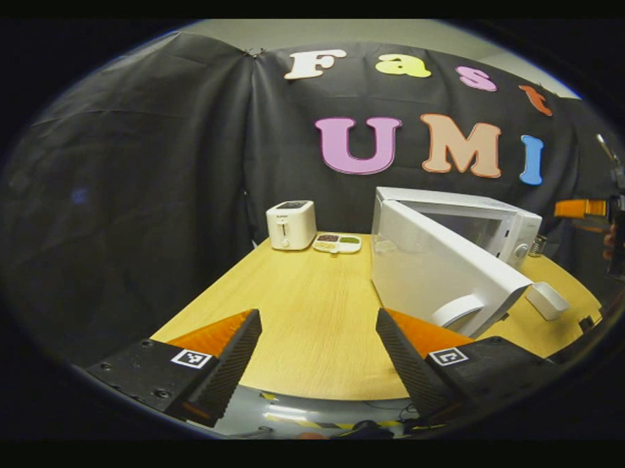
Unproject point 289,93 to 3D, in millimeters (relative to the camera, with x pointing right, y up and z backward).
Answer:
(-91, 606, -675)

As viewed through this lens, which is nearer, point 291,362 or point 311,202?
point 291,362

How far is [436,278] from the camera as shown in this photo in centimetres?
22.0

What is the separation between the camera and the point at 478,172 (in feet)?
2.003

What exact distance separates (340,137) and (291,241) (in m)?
0.450

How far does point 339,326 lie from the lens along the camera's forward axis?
14.27 inches

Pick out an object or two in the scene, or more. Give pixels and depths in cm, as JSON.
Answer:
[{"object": "worktop", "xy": [303, 312], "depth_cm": 40.6}]

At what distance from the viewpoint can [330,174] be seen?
773 mm

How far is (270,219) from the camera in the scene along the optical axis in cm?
67.7

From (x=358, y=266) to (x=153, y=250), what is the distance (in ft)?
2.031

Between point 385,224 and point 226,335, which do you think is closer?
point 226,335

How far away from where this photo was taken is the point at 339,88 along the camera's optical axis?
0.629 m

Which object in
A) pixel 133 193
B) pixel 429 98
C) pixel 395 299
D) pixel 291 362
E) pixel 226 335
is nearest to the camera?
pixel 226 335

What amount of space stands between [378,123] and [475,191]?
18.02 inches

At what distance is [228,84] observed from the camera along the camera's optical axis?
622 mm

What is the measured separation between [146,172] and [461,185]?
1.036m

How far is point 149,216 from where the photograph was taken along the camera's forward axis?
0.512 m

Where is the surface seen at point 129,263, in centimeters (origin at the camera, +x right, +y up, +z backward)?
(-52.0, -9.5, -45.8)
